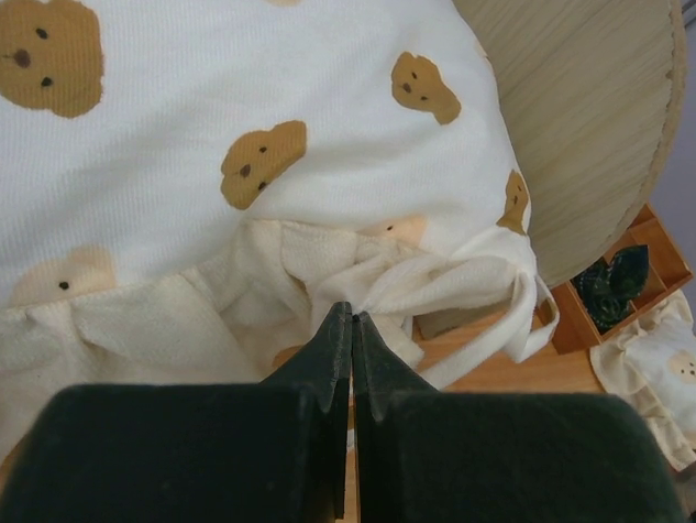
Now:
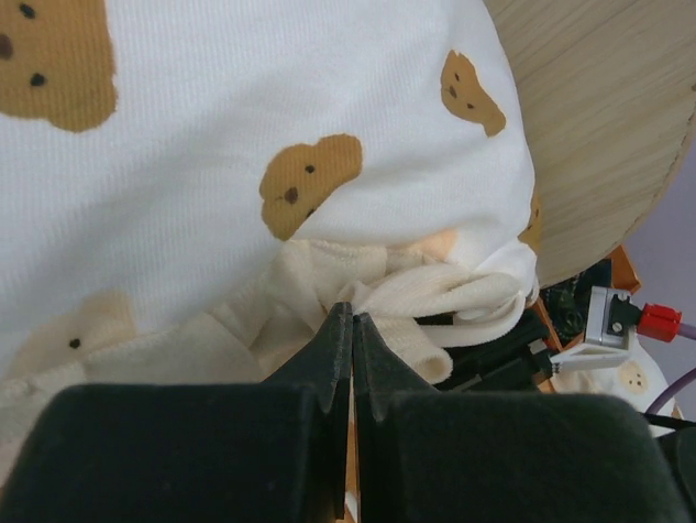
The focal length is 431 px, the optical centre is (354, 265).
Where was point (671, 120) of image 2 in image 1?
[649, 109]
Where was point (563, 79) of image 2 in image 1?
[549, 83]
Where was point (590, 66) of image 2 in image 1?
[573, 67]
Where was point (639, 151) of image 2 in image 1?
[623, 142]
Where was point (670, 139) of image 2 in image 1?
[650, 127]
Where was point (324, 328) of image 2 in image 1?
on the gripper
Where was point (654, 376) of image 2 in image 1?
out of view
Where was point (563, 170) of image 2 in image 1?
[556, 168]
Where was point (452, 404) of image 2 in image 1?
on the gripper
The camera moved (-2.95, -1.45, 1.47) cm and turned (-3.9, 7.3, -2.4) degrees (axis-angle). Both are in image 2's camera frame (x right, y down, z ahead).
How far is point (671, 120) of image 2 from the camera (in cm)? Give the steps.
In image 1: (649, 109)
Lens distortion: small
Corrected for the turn = (649, 109) rotated by (3.9, -7.3, 2.4) degrees = (587, 99)
Parallax in x = 587 − 671 = -84 px
Pixels from centre = 587 − 354 = 233 px
Depth = (focal length × move right − pixels from centre × move ahead) ÷ parallax = (431 × (-2.95) − 233 × 1.47) ÷ (-84) = (-1271.45 − 342.51) ÷ (-84) = -1613.96 ÷ (-84) = 19.2 cm
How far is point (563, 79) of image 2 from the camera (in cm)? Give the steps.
In image 1: (549, 83)
Lens distortion: small
Corrected for the turn = (549, 83) rotated by (3.9, -7.3, 2.4) degrees = (499, 65)
Parallax in x = 499 − 563 = -64 px
Pixels from centre = 499 − 354 = 145 px
Depth = (focal length × move right − pixels from centre × move ahead) ÷ parallax = (431 × (-2.95) − 145 × 1.47) ÷ (-64) = (-1271.45 − 213.15) ÷ (-64) = -1484.6 ÷ (-64) = 23.2 cm
